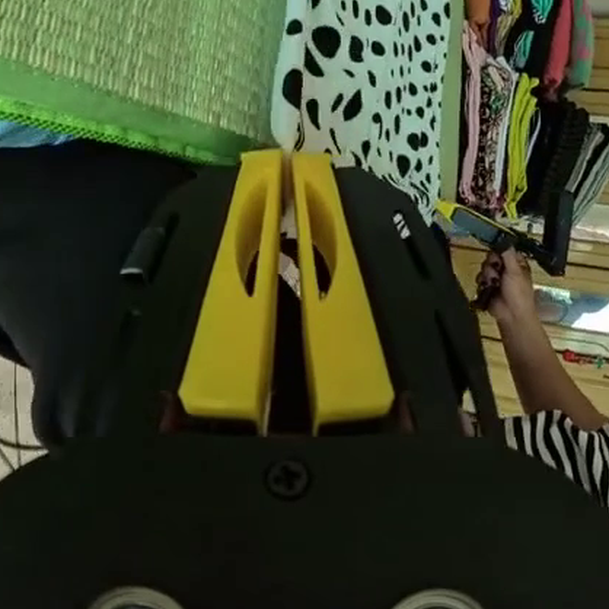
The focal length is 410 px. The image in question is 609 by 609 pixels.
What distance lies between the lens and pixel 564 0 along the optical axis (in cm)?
115.5

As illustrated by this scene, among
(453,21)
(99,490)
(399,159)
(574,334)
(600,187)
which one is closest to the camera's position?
(99,490)

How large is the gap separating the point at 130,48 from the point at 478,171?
3.690 feet

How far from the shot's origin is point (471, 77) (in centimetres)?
101.1

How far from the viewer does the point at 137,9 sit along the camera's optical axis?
0.580 feet

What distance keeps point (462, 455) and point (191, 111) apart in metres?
0.254

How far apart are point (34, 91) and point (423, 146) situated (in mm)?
667

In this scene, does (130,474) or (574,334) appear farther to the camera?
(574,334)

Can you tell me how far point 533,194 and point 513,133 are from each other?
53.5cm

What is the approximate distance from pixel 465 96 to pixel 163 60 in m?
1.099

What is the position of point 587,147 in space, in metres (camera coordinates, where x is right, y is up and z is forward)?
(1.195, 0.553, 1.383)

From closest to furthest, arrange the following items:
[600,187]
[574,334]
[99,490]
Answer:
[99,490] < [600,187] < [574,334]

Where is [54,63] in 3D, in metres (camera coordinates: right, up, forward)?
(-0.125, 0.109, 0.152)

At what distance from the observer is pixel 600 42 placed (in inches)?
59.28

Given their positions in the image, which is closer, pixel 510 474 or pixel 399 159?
pixel 510 474

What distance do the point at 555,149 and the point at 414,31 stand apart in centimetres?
115.6

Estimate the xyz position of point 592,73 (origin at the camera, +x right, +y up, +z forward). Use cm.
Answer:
(151.8, 104.2, 156.0)

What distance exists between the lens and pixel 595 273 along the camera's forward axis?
1.831 metres

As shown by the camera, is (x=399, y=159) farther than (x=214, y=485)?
Yes

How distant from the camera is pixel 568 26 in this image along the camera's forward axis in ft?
3.897

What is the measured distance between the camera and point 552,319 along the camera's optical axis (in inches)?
78.54

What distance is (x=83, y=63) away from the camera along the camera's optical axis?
0.165 m

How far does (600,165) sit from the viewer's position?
1.354 m
